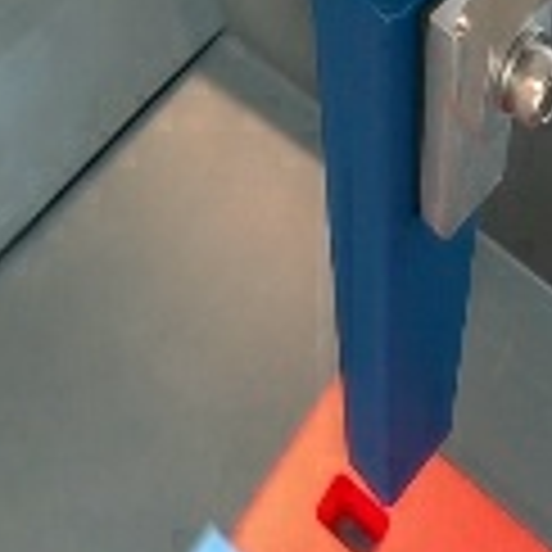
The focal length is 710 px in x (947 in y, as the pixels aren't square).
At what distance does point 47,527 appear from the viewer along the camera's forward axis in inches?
17.63

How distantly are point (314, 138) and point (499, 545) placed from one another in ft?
0.94

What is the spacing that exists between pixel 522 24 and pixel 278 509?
30.7 centimetres

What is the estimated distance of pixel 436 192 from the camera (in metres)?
0.14

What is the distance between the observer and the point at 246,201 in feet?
1.76

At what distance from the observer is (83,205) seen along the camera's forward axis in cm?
55.1

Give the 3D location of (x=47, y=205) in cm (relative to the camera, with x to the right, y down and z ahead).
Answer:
(-16.8, -3.9, 55.3)

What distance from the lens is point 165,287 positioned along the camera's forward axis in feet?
1.68

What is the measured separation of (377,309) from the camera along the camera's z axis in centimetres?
16.7

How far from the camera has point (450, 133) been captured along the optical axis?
0.401 feet

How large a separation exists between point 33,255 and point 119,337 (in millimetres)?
88

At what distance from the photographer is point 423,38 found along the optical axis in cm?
11.6

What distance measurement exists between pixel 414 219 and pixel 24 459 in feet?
1.25

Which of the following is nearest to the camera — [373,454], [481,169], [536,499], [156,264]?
[481,169]

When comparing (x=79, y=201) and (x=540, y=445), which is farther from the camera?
(x=79, y=201)

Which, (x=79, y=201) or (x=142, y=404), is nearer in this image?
(x=142, y=404)

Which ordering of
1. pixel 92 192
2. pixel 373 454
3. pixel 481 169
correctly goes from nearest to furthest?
pixel 481 169 → pixel 373 454 → pixel 92 192

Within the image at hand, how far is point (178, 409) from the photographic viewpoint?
0.47 meters

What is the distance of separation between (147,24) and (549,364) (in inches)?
14.58

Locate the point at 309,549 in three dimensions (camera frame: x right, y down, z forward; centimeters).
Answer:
(1.9, 10.8, 37.3)

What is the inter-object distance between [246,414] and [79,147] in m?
0.21

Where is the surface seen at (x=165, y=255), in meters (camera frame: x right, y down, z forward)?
(-0.078, -0.011, 0.525)

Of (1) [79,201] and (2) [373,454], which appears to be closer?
(2) [373,454]
